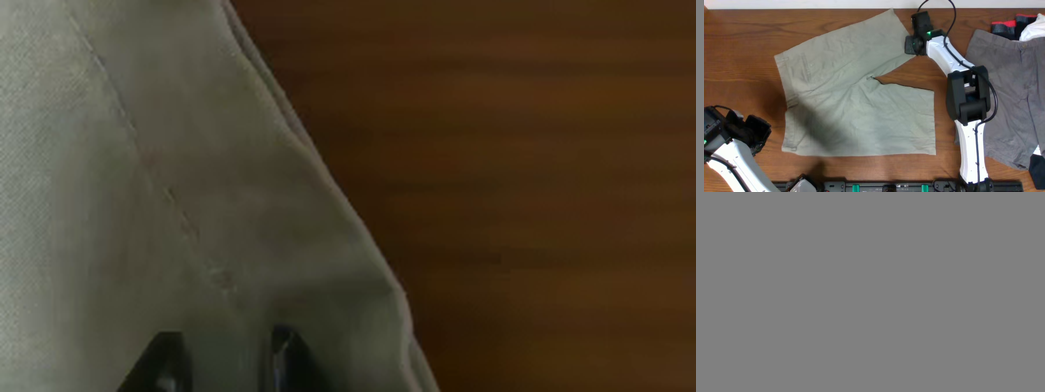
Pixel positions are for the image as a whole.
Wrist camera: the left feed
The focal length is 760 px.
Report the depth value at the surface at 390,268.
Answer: About 9.5 centimetres.
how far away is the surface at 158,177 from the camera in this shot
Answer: About 8.6 centimetres.
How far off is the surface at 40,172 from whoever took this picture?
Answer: About 8.5 centimetres.
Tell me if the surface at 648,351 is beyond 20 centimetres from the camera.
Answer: No.
